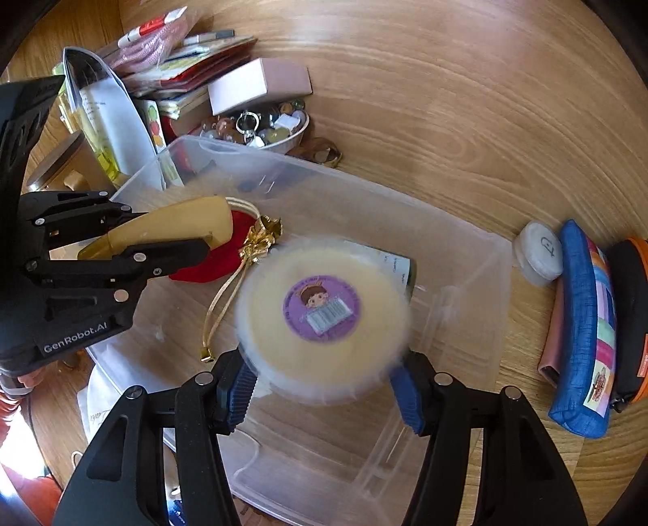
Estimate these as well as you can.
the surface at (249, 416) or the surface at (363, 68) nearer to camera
the surface at (249, 416)
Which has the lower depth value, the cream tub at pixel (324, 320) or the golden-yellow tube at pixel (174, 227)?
the cream tub
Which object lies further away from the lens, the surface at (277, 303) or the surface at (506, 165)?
the surface at (506, 165)
